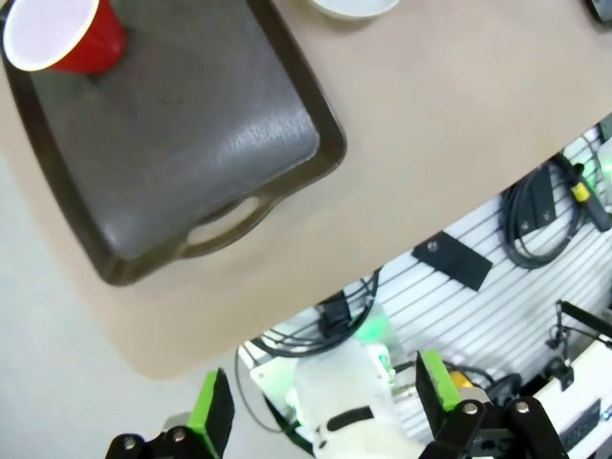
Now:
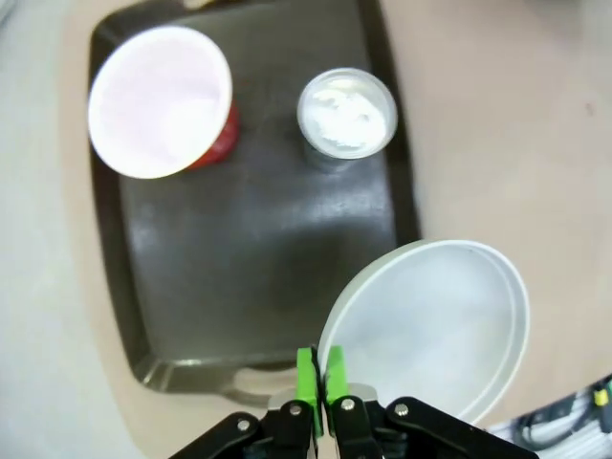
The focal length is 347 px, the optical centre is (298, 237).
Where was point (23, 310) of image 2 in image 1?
out of view
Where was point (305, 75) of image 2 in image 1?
out of view
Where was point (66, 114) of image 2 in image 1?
out of view
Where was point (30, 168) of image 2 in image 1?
out of view
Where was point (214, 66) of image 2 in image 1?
out of view
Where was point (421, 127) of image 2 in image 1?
out of view
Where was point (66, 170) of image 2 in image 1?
out of view
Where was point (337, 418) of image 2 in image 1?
on the gripper
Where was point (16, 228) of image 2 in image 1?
out of view
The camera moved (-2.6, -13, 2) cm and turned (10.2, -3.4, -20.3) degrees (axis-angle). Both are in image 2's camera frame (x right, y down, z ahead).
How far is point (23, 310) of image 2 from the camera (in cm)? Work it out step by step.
In image 1: out of view, so can't triangulate
Depth by eye ≈ 29.4 cm
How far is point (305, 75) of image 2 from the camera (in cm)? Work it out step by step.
In image 1: out of view, so can't triangulate
Depth by eye ≈ 29.0 cm
